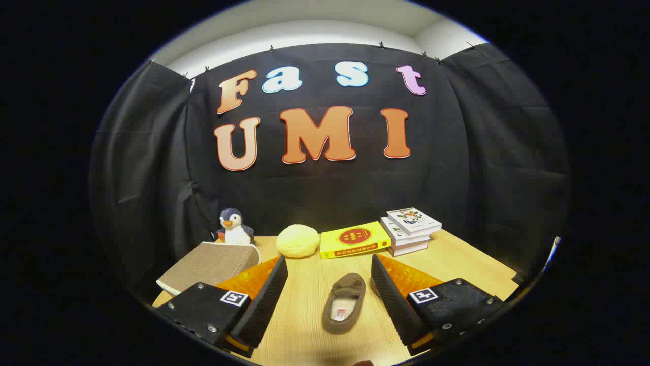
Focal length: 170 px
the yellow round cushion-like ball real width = 16 cm.
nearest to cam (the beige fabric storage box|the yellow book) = The beige fabric storage box.
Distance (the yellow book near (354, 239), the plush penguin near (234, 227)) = 49 cm.
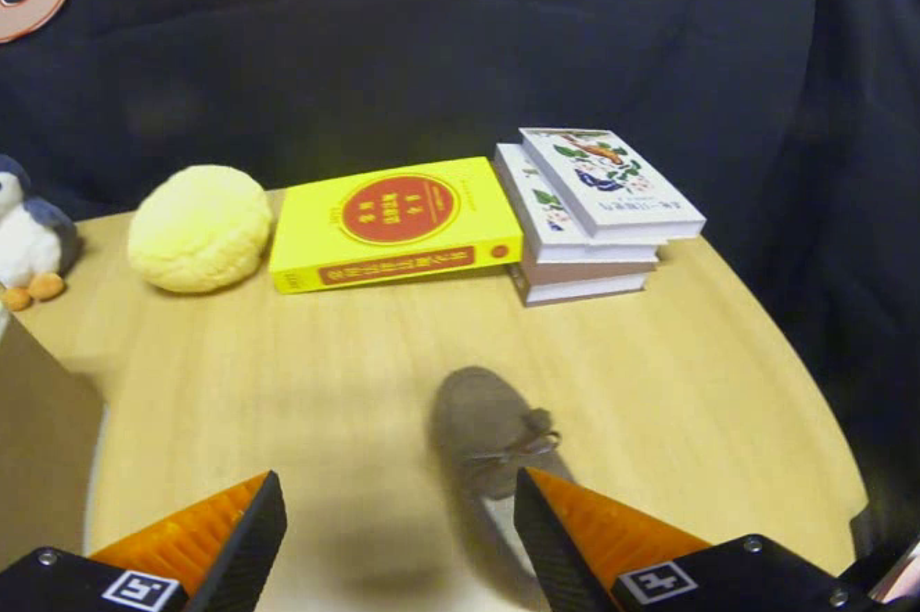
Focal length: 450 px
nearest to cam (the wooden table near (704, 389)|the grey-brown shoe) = The grey-brown shoe.
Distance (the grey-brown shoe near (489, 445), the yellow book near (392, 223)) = 29 cm.
